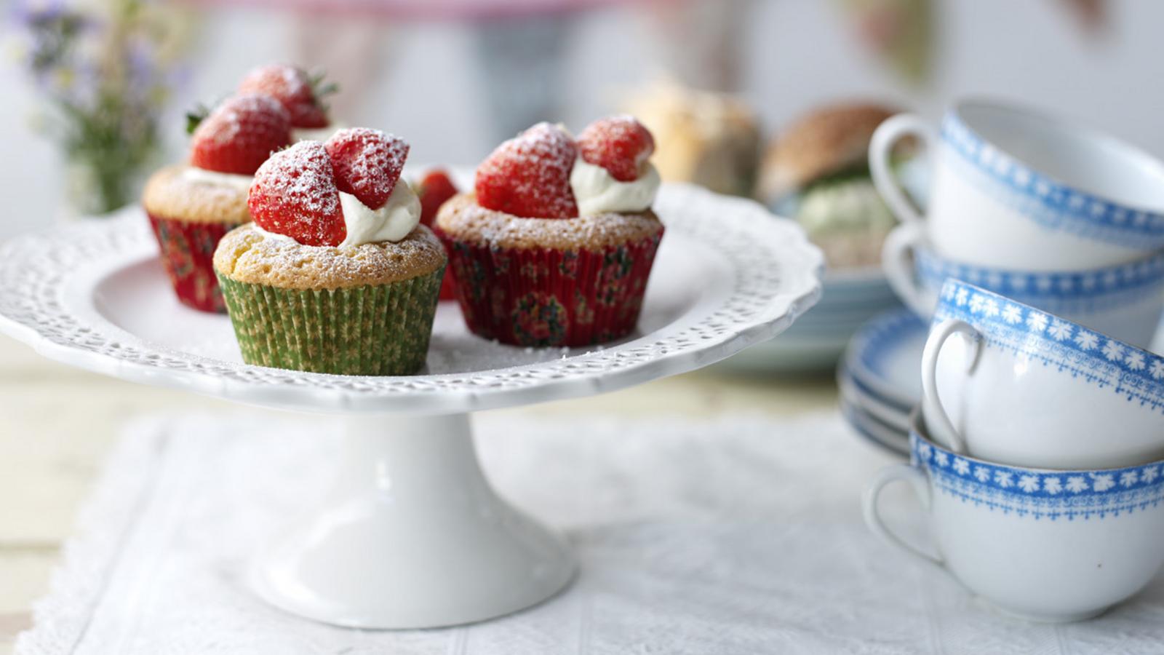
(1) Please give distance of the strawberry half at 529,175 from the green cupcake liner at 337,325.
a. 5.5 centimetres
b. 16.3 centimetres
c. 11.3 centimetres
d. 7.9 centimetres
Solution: d.
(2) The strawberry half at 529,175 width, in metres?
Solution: 0.027 metres
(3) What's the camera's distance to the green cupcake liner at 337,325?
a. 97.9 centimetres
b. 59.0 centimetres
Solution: b.
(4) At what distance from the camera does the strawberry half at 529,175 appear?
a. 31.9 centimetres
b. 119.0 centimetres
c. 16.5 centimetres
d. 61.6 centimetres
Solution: d.
